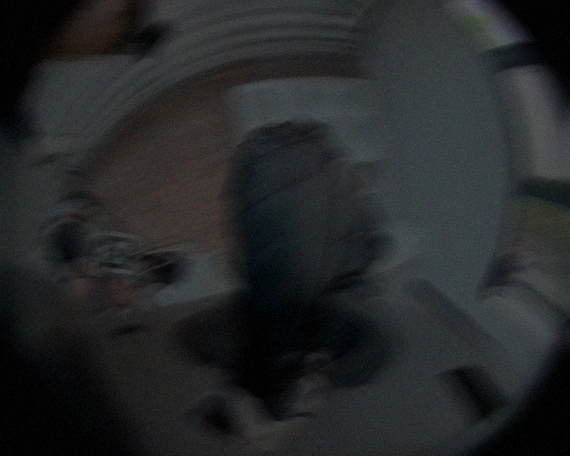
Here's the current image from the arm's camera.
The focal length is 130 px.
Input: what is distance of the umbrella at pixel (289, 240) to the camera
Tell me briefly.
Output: Somewhere near 7.5 centimetres.
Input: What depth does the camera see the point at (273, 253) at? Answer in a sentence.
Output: The camera is 7.7 centimetres from the point at (273, 253).
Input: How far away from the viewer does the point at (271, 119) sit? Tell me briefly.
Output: Estimated at 71.6 centimetres.
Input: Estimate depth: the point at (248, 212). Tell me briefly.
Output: Somewhere near 8.1 centimetres.
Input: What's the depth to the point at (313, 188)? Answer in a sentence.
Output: Its depth is about 7.9 centimetres.
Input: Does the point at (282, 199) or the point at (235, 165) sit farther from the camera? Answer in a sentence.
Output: The point at (235, 165) is the more distant one.
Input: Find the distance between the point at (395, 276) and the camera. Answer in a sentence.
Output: It's about 89.9 centimetres away.
